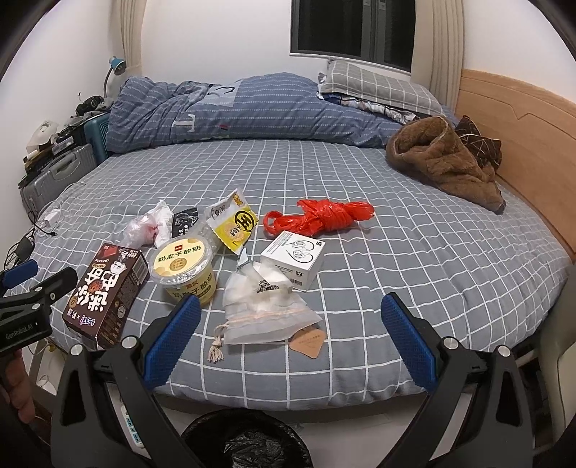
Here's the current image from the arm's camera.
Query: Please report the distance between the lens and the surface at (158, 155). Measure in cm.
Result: 79 centimeters.
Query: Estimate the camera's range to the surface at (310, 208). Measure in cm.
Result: 38 centimeters, roughly.
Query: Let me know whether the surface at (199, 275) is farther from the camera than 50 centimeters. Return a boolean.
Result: False
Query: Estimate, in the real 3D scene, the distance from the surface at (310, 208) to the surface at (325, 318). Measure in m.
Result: The distance is about 0.19 meters.
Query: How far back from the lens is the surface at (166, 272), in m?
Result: 0.22 meters from the camera.
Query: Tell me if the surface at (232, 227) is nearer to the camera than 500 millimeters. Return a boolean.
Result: True
